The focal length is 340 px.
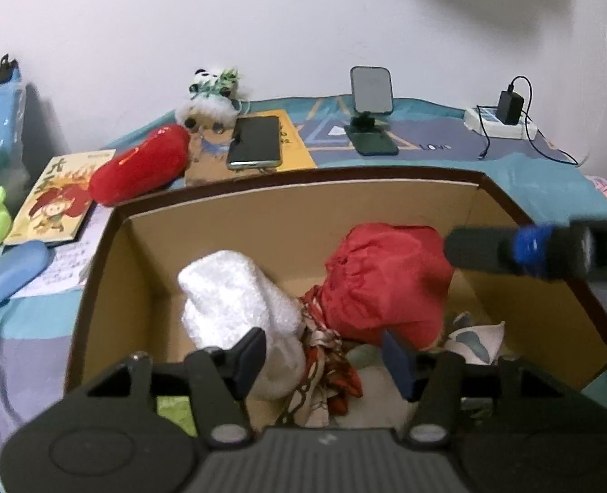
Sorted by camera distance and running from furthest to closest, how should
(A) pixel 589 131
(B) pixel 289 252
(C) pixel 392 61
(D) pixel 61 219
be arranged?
(A) pixel 589 131 → (C) pixel 392 61 → (D) pixel 61 219 → (B) pixel 289 252

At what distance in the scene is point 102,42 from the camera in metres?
0.432

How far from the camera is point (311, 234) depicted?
0.294 metres

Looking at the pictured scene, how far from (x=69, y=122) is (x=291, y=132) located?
17.52 inches

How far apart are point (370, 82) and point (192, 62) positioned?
0.307 meters

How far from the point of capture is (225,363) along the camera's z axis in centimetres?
10.5

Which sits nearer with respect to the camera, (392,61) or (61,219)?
(61,219)

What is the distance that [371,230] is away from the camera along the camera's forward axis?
0.835ft

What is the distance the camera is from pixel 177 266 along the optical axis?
0.915 ft

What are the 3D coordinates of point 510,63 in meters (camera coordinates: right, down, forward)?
(0.455, -0.416, 0.571)

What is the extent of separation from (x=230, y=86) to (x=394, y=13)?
325 mm

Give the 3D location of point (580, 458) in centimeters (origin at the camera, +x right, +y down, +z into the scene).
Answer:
(5.1, 4.0, 3.7)

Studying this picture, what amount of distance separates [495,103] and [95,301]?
0.825m

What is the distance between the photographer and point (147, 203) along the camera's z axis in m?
0.235

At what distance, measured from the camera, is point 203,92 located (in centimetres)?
49.9

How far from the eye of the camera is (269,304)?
8.63 inches

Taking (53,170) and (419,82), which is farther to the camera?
(419,82)

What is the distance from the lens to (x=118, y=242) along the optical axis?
8.80 inches

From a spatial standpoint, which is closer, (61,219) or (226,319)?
(226,319)

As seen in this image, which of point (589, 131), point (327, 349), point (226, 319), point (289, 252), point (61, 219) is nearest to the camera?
point (226, 319)

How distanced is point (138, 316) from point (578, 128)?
1114mm

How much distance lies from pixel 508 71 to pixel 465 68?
0.125 m

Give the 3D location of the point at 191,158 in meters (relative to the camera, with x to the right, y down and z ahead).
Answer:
(-0.170, -0.132, 0.478)
